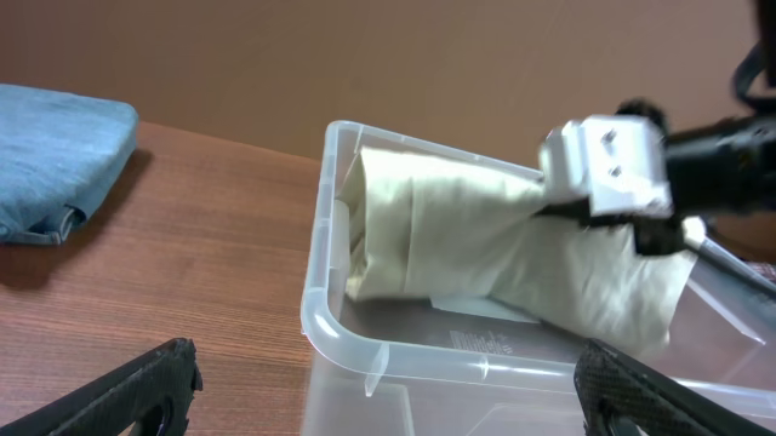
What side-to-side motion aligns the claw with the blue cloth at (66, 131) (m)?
0.317 metres to the left
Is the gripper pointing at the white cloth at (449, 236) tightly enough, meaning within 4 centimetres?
no
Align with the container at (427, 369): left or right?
right
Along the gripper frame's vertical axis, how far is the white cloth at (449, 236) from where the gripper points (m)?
0.077 metres down
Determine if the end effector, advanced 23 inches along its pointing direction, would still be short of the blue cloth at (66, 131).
no
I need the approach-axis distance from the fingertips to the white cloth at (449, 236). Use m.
approx. 0.202 metres
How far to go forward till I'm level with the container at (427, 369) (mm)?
approx. 43 millimetres
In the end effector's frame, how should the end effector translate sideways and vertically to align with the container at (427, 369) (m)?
0.015 metres to the right; 0.051 metres down
